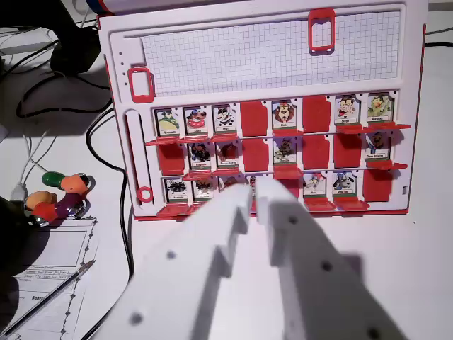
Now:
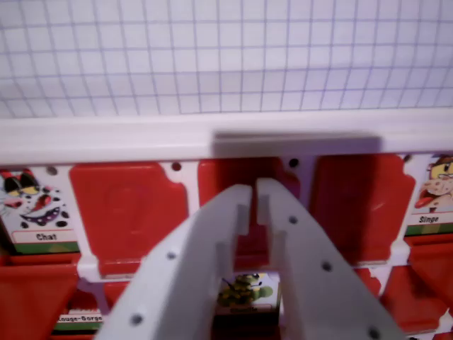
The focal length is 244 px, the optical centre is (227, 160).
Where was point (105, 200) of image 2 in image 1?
[246, 112]
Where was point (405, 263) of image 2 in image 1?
[335, 132]
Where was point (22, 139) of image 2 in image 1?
[229, 96]
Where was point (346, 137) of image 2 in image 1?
[308, 91]
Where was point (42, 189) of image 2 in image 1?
[227, 113]
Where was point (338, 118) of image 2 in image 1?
[306, 87]
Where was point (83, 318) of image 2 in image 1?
[229, 163]
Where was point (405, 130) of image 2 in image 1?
[324, 89]
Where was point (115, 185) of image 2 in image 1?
[249, 108]
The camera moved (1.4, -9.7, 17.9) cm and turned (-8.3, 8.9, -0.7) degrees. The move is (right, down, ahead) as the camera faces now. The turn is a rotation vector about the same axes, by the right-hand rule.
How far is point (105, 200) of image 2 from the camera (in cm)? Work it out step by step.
Match in image 1: (246, 112)
Lens distortion: small
Without the rotation = (246, 112) rotated by (8.3, -8.9, 0.7) degrees = (209, 74)
Disparity in y = 74 - 200 = -126 px
Pixels from centre = 74 - 160 = -86 px
Depth = (focal length × move down - pixels from centre × move ahead) / disparity = (244 × (-9.7) - (-86) × 17.9) / (-126) = (-2366.8 - (-1539.4)) / (-126) = -827.4 / (-126) = 6.6 cm
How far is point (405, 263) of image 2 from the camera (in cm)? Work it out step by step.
Match in image 1: (335, 132)
Lens distortion: small
Without the rotation = (335, 132) rotated by (8.3, -8.9, 0.7) degrees = (295, 99)
Disparity in y = 99 - 263 = -164 px
Pixels from centre = 99 - 160 = -61 px
Depth = (focal length × move down - pixels from centre × move ahead) / disparity = (244 × (-9.7) - (-61) × 17.9) / (-164) = (-2366.8 - (-1091.9)) / (-164) = -1274.9 / (-164) = 7.8 cm
